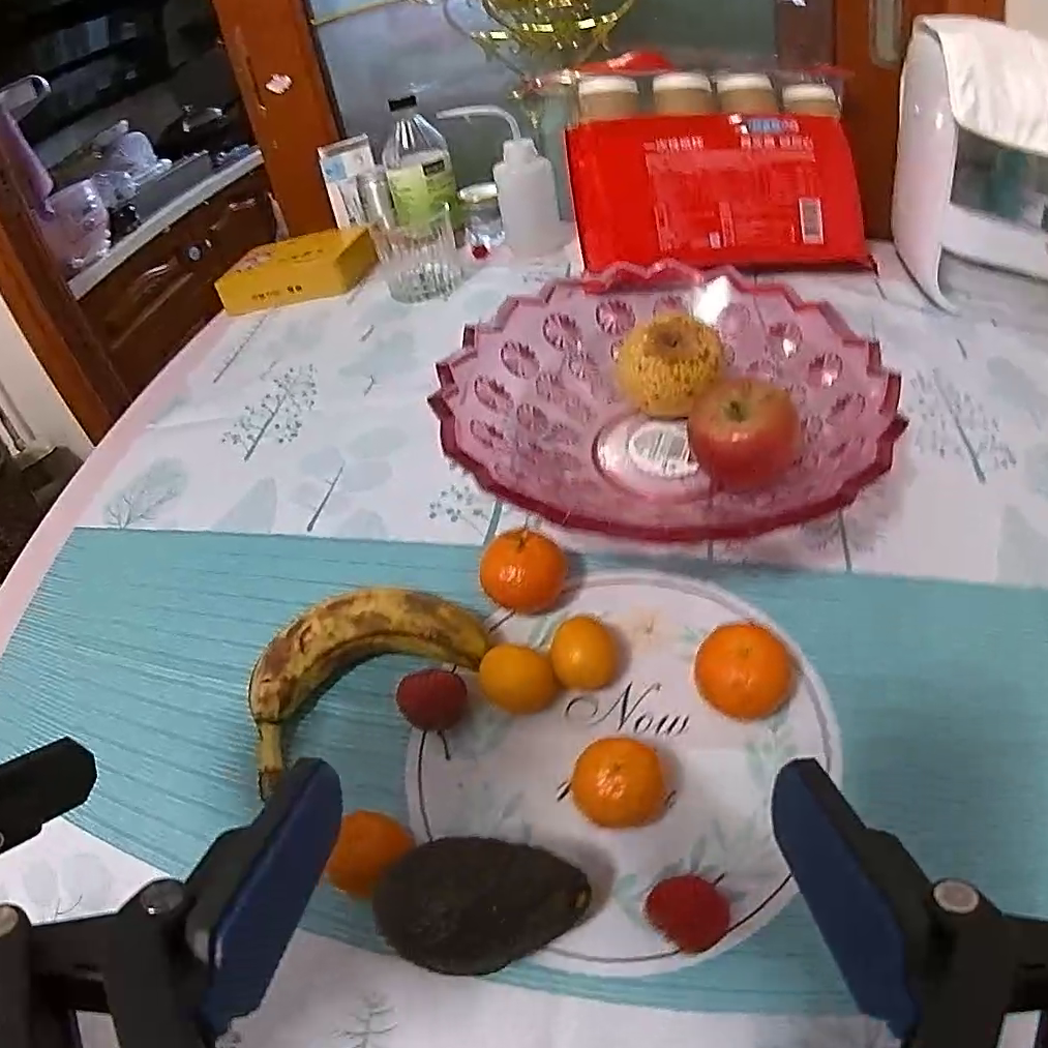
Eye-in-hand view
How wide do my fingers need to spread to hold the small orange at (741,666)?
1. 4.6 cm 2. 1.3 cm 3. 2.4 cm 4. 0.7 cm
1
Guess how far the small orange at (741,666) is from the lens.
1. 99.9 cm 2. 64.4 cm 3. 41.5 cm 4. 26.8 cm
4
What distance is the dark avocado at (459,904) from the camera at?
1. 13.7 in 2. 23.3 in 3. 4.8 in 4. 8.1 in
4
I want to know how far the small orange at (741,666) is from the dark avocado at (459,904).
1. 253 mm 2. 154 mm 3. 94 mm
2
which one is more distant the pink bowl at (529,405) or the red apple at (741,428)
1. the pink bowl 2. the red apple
1
